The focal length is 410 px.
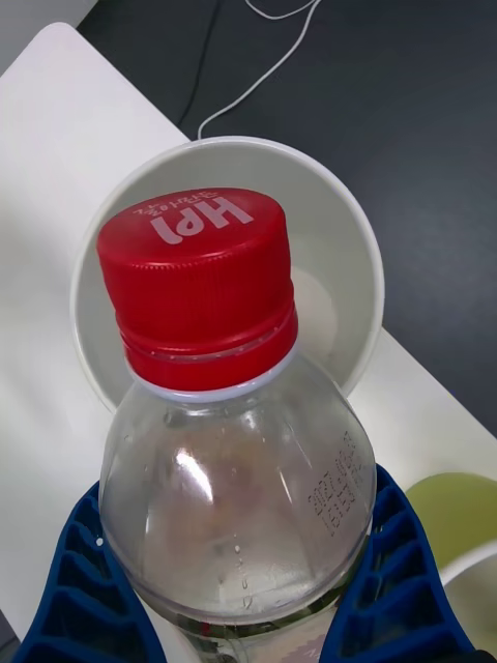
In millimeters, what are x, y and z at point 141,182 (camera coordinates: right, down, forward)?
(-72, -107, 285)

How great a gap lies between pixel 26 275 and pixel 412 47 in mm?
1302

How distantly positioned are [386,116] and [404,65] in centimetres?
16.4

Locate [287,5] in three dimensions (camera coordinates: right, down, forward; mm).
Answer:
(143, -1090, 1332)

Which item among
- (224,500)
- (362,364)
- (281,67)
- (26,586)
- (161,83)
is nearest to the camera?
(224,500)

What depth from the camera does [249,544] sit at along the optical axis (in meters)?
0.088

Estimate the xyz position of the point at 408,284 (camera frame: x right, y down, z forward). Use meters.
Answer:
(0.469, -0.144, 1.161)

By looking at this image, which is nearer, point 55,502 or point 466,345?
point 55,502

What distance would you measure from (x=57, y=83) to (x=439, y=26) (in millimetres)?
1188

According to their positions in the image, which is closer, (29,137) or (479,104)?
(29,137)

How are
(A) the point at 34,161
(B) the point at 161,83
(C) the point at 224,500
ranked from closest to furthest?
1. (C) the point at 224,500
2. (A) the point at 34,161
3. (B) the point at 161,83

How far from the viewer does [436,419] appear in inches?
17.07

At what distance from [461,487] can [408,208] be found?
38.62 inches

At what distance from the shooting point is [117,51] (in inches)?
58.22

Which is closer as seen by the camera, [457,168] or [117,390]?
[117,390]

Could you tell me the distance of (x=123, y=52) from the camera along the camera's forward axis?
147.1 cm

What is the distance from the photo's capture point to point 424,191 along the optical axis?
46.05 inches

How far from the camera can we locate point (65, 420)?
53.4 cm

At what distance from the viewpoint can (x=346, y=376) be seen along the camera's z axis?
24.2cm

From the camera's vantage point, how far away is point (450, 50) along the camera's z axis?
3.893ft

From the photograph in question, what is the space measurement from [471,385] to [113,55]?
5.410ft

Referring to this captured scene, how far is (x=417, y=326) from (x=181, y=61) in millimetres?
1202

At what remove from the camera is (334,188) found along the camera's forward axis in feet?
0.822
